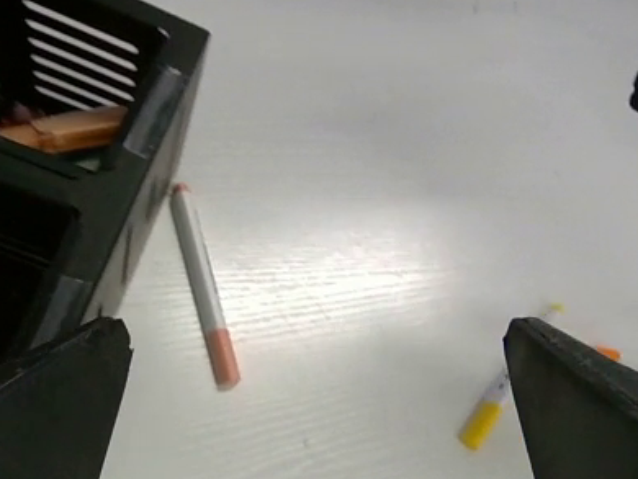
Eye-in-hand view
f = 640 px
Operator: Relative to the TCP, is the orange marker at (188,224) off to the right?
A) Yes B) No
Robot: B
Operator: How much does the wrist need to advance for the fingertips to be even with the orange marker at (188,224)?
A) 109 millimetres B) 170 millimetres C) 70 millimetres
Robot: B
